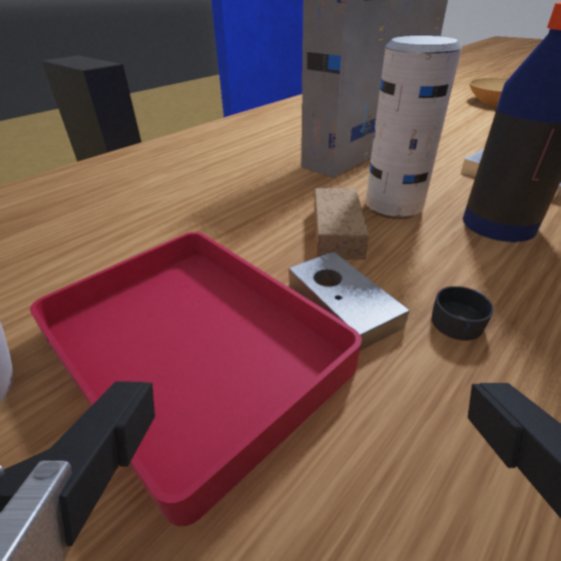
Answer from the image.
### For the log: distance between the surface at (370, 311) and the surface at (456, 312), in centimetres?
5.9

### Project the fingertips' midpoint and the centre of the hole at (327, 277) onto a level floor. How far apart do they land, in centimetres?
13.1

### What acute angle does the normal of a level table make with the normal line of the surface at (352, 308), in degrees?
0

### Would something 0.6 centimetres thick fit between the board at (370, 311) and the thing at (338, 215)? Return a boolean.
True

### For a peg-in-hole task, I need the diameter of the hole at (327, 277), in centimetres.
1.9

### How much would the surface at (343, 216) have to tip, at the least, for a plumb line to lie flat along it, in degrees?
90

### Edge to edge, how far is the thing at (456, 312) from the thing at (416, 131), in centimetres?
11.1

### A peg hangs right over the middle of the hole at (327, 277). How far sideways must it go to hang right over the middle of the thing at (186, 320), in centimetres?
9.5

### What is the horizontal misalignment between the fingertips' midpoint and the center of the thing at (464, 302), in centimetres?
14.2

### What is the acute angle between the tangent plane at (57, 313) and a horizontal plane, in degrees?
90

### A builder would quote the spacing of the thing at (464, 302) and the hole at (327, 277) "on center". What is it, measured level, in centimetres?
8.4

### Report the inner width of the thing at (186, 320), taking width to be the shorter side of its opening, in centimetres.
11.5

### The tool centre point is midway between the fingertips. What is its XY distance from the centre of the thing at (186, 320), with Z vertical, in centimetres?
10.5

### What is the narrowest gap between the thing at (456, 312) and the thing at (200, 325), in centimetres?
5.8

